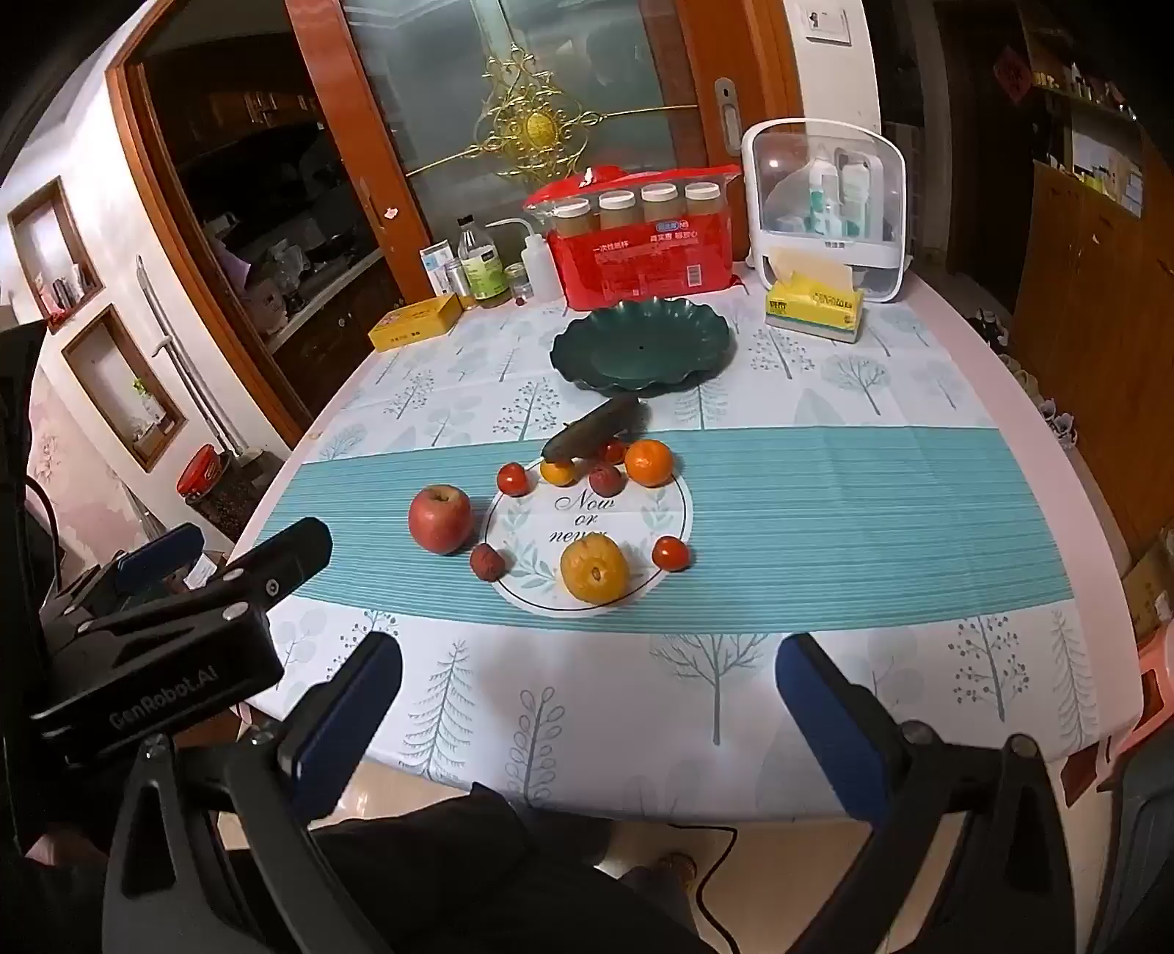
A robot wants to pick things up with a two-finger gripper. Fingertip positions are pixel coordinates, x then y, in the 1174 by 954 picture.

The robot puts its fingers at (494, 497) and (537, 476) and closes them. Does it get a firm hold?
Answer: Yes

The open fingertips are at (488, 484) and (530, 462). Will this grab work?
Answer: No

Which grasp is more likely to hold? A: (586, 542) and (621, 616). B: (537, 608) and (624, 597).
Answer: A

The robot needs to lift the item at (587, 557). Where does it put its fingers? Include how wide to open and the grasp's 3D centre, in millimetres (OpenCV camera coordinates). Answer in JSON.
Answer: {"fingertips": [[556, 594], [639, 561]], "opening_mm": 71, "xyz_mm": [8, 58, 351]}

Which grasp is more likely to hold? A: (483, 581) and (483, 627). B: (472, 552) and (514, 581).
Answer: B

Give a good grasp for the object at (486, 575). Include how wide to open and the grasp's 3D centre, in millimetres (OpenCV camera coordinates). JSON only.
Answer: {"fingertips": [[468, 583], [511, 552]], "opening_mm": 49, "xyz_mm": [-89, 57, 399]}

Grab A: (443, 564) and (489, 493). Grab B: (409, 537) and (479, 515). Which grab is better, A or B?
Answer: B

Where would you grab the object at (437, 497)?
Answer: [[409, 550], [480, 496]]

